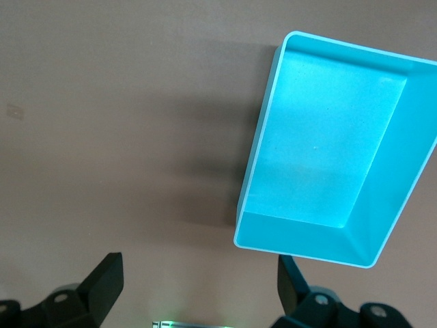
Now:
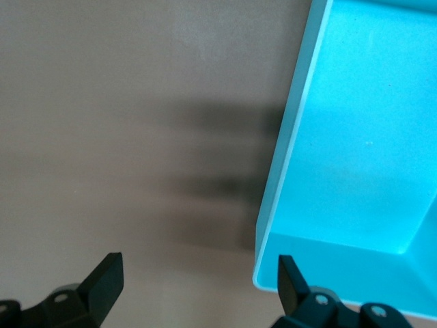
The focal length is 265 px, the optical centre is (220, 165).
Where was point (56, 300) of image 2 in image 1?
on the gripper
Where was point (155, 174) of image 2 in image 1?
[163, 169]
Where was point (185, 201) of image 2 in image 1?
[184, 189]
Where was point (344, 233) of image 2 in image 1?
[300, 213]
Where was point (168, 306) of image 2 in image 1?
[170, 271]
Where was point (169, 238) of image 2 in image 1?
[172, 217]
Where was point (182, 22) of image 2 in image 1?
[186, 62]
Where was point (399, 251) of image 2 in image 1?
[340, 226]
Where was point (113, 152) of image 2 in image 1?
[131, 152]
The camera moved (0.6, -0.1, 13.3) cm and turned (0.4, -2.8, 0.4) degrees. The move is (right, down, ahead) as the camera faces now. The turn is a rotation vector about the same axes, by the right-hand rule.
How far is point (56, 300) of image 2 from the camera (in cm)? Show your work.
Same point in image 1: it moves with the camera, so can't triangulate
Depth by eye ≈ 10.3 cm
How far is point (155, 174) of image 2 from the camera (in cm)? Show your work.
Same point in image 1: (163, 169)
Lens distortion: small
Corrected for the turn = (163, 169) rotated by (-0.4, 2.8, -0.4) degrees = (176, 171)
Parallax in x = 176 - 155 = 21 px
Pixels from centre = 176 - 220 = -44 px
Depth = (focal length × move right - pixels from centre × move ahead) / parallax = (265 × 0.6 - (-44) × 13.3) / 21 = (159 - (-585.2)) / 21 = 744.2 / 21 = 35.4 cm
